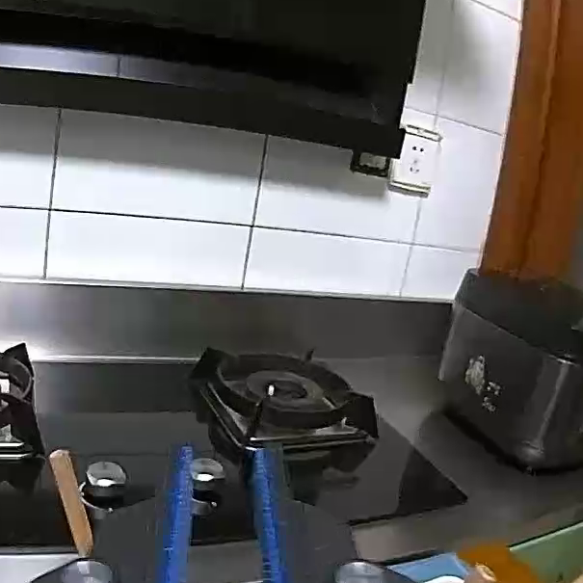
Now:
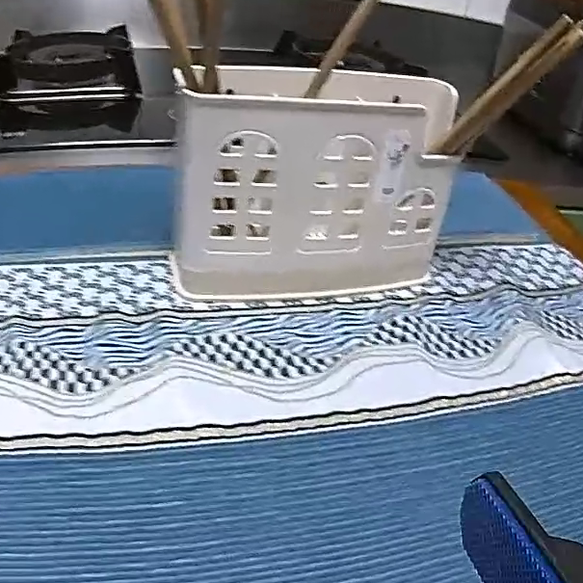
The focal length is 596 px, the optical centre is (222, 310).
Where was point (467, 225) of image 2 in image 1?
out of view
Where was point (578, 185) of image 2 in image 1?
[544, 513]
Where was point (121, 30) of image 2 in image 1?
[20, 350]
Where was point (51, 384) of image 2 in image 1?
out of view
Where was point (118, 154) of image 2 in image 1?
[20, 570]
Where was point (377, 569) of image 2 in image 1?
out of view
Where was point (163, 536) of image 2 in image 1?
out of view
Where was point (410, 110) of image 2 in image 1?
out of view
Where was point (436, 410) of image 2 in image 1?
out of view
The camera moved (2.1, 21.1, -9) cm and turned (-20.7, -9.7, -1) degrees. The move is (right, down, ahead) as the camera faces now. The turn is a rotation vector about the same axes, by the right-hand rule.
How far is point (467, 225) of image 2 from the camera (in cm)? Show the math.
Match in image 1: out of view, so can't triangulate
Estimated depth ~ 52.7 cm
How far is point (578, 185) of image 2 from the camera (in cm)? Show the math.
Match in image 1: (544, 513)
Lens distortion: too large to triangulate
Estimated depth ~ 72.1 cm
